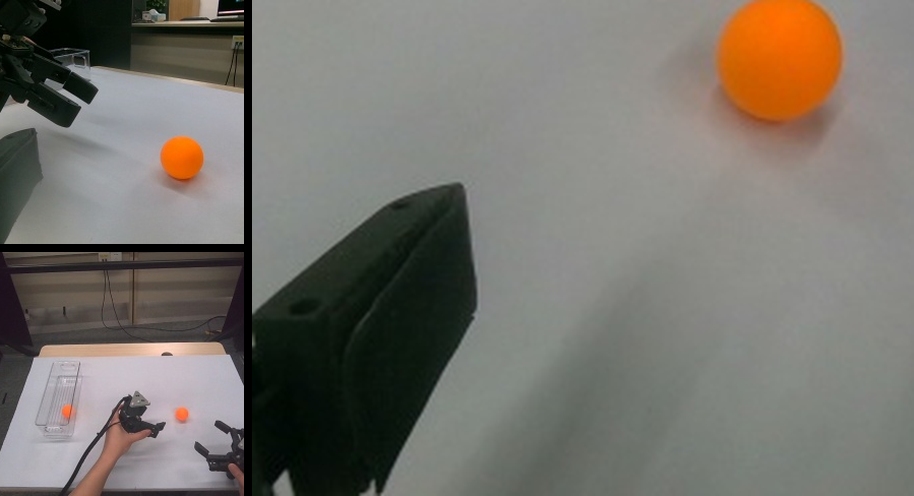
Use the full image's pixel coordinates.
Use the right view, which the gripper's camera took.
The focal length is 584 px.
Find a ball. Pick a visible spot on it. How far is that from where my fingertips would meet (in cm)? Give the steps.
Where the fingertips would meet: pixel (711, 213), depth ≈ 11.4 cm
Ball: pixel (778, 57), depth ≈ 17.2 cm
Forward = object depth − fingertip depth = 17.2 − 11.4 = 5.8 cm
Right of the fingertips ≈ 2.5 cm
Down from the fingertips ≈ -4.2 cm
Total distance = √(forward² + right² + down²) = √(5.8² + 2.5² + (-4.2)²) = 7.6 cm
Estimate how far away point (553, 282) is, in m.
0.154
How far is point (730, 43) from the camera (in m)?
0.179
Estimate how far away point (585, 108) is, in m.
0.191
